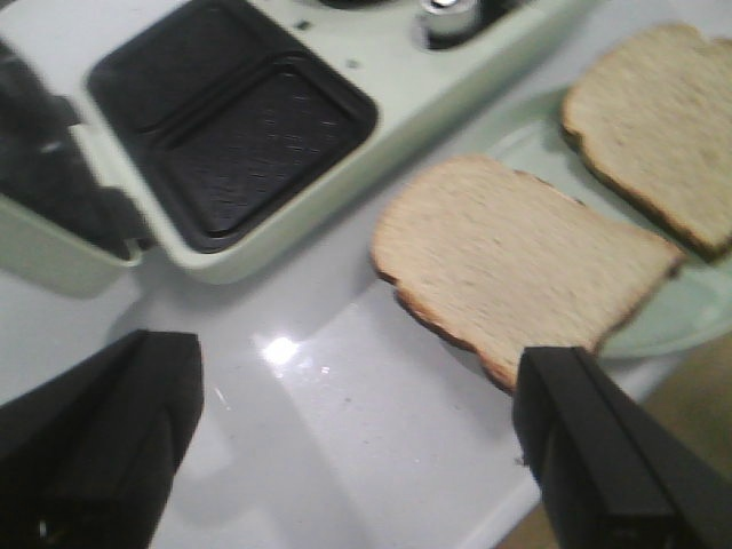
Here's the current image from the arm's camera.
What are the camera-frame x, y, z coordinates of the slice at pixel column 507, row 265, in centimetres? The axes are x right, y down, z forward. (7.3, 0.9, 29.1)
